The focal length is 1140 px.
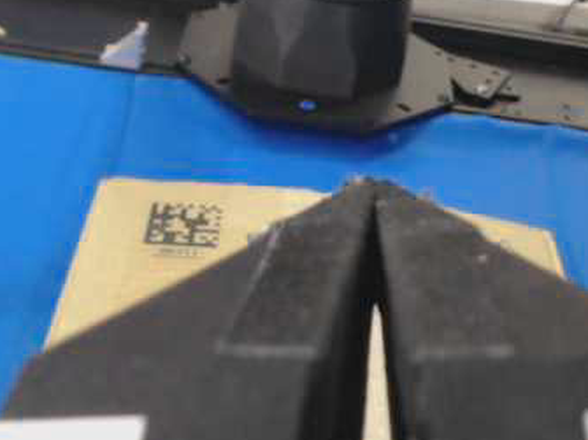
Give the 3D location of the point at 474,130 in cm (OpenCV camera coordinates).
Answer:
(13.2, -6.5, 82.7)

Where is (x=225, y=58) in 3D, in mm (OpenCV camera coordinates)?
(-50, -119, 840)

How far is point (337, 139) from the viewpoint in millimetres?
788

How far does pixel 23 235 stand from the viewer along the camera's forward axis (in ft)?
2.12

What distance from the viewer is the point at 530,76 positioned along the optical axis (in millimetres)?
931

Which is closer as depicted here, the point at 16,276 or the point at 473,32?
the point at 16,276

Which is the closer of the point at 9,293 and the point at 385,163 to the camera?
the point at 9,293

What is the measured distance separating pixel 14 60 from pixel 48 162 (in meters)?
0.14

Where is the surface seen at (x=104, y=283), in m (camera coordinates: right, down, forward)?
(-0.072, 0.024, 0.444)

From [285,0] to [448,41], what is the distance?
0.24 m

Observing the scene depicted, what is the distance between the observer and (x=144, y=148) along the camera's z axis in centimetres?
74.2

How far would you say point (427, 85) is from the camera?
33.26 inches

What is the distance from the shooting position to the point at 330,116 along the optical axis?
777 millimetres

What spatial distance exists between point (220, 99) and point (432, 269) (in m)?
0.71

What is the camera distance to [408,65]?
86.5 cm

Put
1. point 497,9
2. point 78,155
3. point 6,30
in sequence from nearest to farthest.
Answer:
point 78,155 < point 6,30 < point 497,9

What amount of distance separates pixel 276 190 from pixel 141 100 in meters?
0.31

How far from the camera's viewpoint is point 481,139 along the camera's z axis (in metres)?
0.82

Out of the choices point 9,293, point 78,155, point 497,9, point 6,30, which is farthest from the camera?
point 497,9

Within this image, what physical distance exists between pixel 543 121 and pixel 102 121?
0.33 m

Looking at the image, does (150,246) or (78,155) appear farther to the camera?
(78,155)

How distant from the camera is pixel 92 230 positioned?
472 mm

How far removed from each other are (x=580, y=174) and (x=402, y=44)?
0.16 meters
